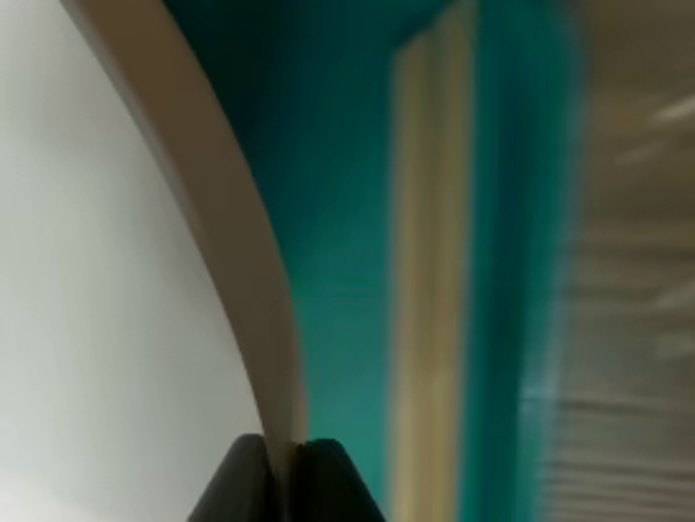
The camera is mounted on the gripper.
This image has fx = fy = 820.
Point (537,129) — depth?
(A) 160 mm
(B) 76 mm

A

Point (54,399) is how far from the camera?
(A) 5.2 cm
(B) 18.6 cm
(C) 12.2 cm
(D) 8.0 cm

C

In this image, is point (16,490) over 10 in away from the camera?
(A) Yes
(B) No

B

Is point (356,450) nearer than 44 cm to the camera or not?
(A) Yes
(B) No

A

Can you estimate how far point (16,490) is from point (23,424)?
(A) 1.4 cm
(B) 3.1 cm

A

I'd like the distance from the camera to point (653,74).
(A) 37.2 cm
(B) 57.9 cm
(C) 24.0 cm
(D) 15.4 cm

D

